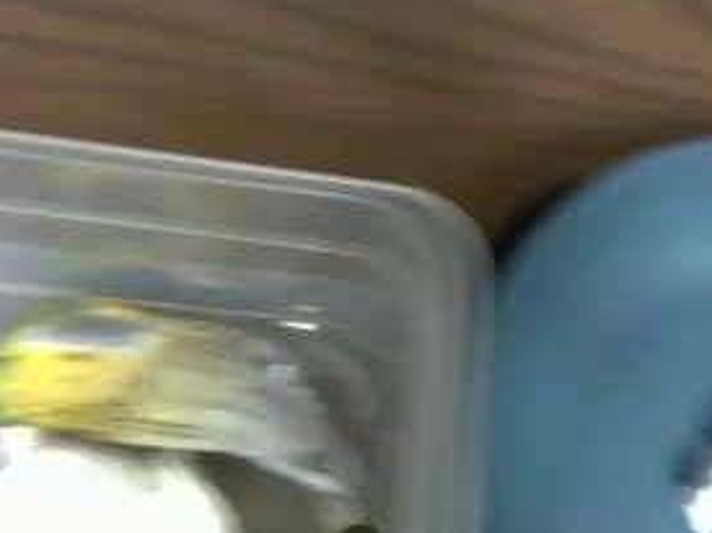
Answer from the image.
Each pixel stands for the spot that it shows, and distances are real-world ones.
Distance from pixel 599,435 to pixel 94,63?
approximately 21.1 cm
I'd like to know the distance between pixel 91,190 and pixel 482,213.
approximately 12.6 cm
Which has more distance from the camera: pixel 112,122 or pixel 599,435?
pixel 112,122
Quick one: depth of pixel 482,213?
approximately 29.3 cm
